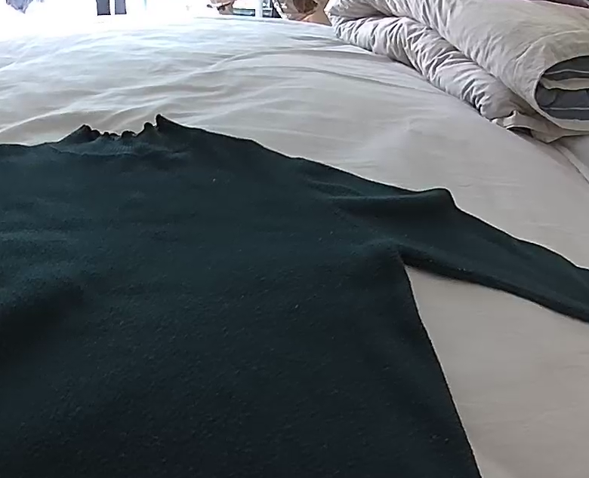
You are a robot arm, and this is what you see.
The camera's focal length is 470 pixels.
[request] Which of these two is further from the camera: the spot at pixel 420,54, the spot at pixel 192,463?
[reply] the spot at pixel 420,54
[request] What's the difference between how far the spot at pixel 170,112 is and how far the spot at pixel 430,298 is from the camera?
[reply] 8.5 inches
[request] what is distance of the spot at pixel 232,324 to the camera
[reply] 11.5 inches
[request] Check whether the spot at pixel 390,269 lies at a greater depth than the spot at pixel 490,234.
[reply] no
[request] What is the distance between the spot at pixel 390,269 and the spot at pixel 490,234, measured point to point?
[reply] 7.4 inches
